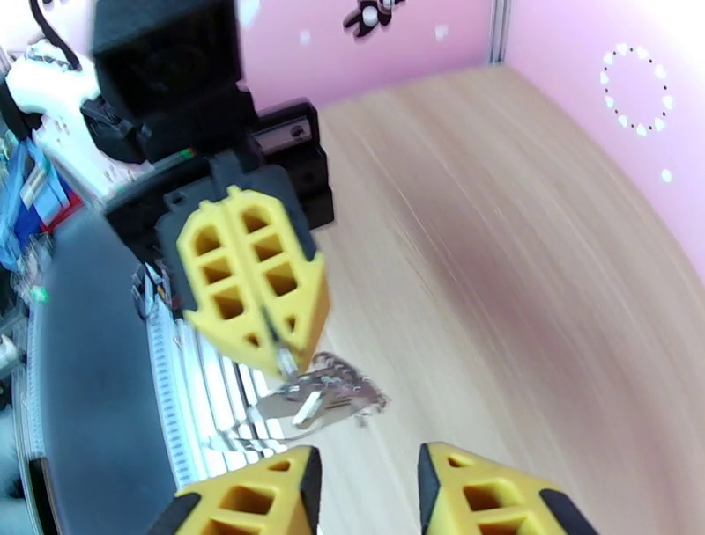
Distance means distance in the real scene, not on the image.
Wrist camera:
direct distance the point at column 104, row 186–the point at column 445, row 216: 18.2 inches
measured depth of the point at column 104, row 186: 13.7 inches
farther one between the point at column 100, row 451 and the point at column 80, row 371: the point at column 80, row 371
